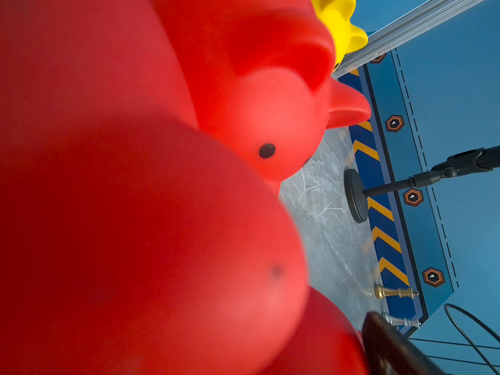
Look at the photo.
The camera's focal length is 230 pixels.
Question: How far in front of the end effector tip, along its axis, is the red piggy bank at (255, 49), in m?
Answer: 0.020 m

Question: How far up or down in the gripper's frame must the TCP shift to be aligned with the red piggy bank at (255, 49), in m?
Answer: up 0.095 m

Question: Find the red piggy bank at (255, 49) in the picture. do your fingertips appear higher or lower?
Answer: lower

